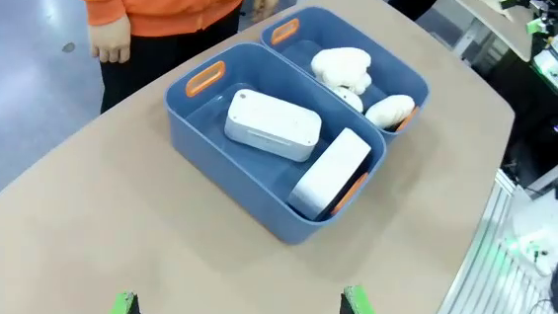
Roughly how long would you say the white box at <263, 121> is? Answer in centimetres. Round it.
14
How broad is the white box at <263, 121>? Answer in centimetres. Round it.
8
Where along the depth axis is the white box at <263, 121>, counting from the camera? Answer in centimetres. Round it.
50
